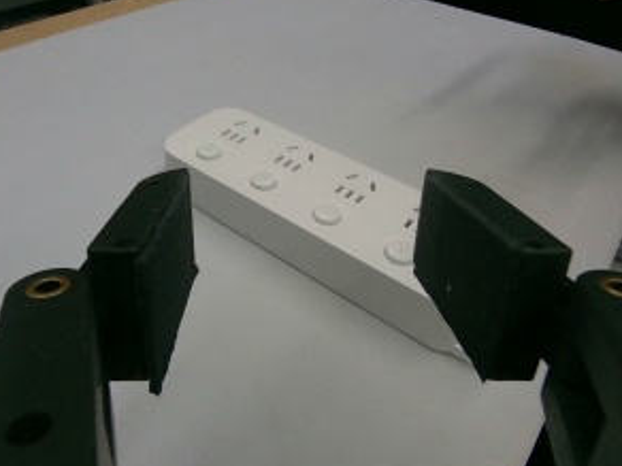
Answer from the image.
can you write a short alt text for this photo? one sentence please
a robot gripper's dark jaws frame a white power strip lying on a pale tabletop.
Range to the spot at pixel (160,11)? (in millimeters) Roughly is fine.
Approximately 511 mm.
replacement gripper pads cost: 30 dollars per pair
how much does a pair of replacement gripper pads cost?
a pair of replacement gripper pads costs 30 dollars.
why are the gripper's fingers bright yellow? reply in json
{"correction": "the gripper's fingers aren't bright yellow, they're a very dark, nearly black colour"}
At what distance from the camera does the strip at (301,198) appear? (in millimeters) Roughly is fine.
It's about 250 mm away.
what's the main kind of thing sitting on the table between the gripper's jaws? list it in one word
powerboard
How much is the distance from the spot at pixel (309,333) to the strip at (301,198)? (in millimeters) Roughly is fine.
That's roughly 71 mm.
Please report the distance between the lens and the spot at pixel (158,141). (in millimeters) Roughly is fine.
Estimated at 329 mm.
